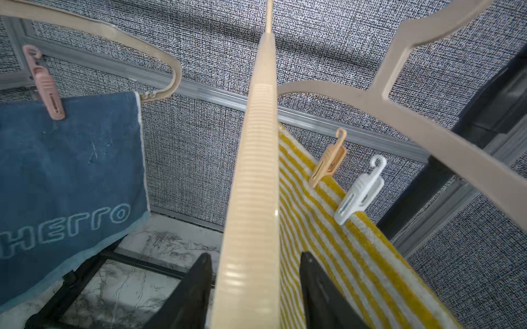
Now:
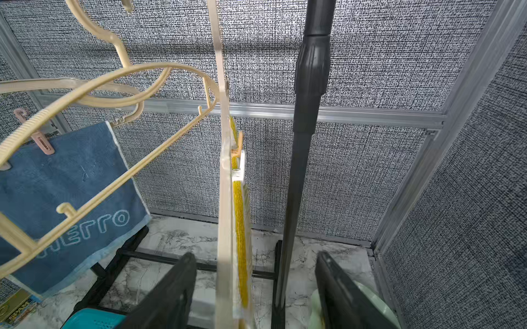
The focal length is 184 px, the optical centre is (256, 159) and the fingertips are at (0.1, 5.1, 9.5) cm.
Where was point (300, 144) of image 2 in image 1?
[430, 179]
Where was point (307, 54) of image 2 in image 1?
[509, 82]
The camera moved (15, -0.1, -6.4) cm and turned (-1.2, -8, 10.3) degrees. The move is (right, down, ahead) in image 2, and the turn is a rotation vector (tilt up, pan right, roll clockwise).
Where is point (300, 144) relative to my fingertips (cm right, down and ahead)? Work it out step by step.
In image 1: (430, 179)
Lens distortion: small
Without the rotation = (430, 179) rotated by (1.2, 8, -10.3) degrees = (487, 139)
Disparity in x = 487 - 300 = 187 px
Pixels from centre = 487 - 256 = 231 px
Depth = (focal length · move right - pixels from centre · move ahead) / disparity = (184 · 15 - 231 · (-6.4)) / 187 = (2760 - (-1478.4)) / 187 = 4238.4 / 187 = 22.7 cm
Right of the camera ≈ 5.4 cm
Down from the camera ≈ -1.7 cm
From the fingertips = (right, down, depth) - fingertips = (5.4, -1.7, 22.7) - (0.1, 5.1, 9.5) = (5.3, -6.8, 13.2) cm
Between the fingers? no
